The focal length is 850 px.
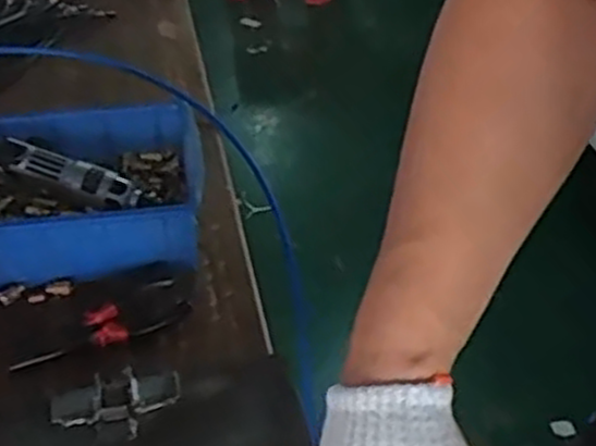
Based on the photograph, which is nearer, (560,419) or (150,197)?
(150,197)

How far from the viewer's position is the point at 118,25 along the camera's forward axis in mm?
1236

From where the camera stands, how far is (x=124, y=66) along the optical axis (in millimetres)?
1004

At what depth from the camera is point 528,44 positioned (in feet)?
1.290

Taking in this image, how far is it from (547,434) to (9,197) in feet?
3.792

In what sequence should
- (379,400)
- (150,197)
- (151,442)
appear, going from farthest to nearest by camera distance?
(150,197) > (151,442) > (379,400)

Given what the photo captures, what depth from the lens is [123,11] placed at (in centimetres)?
128.9

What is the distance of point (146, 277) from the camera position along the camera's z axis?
788mm

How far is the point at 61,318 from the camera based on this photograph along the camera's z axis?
75.6 cm

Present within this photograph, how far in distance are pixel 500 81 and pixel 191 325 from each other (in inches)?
17.49

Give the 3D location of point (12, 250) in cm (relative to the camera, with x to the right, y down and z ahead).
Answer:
(-25.3, 2.5, 75.0)

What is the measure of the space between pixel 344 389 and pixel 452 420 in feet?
0.161

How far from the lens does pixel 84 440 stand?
645mm

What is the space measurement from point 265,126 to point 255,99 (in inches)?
4.30

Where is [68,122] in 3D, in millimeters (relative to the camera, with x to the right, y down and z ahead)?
(-239, -105, 881)

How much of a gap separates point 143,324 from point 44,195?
19.0 cm

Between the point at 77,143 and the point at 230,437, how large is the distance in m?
0.396

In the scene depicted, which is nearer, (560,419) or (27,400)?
(27,400)

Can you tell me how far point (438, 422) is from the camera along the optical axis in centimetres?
36.8

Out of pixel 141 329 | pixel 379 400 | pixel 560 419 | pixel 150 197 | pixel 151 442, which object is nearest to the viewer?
pixel 379 400

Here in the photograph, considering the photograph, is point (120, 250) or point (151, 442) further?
point (120, 250)

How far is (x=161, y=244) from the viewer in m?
0.789

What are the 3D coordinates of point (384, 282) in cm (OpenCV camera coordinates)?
(4.1, 2.8, 40.0)
